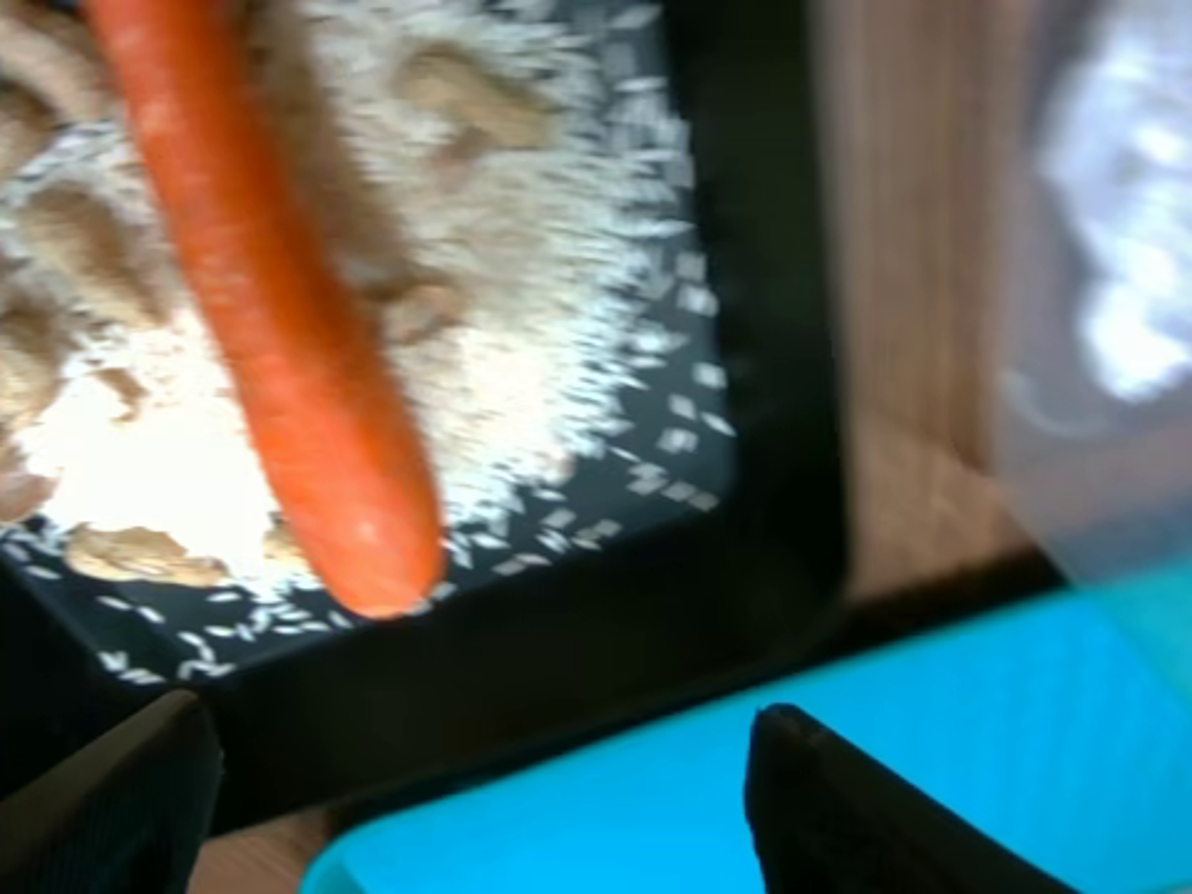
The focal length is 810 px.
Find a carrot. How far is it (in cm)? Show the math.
Pixel: (336, 435)
Edges: (209, 322), (332, 269)
Apparent size = √((332 - 209)² + (322 - 269)²) = 134 px
Actual size ≈ 2.1 cm
Distance from the camera = focal length × actual size / apparent size = 810 × 2.1 / 134 = 12.7 cm
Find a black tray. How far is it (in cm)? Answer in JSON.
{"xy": [428, 699], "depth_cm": 19.4}
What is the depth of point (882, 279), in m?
0.17
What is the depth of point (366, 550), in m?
0.14
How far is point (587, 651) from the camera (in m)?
0.19
